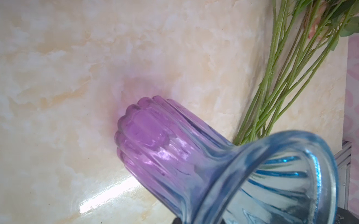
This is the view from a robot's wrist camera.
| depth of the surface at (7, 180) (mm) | 220 |
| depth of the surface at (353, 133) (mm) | 548 |
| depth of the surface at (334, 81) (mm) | 461 |
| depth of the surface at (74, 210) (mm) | 250 |
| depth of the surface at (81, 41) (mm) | 230 |
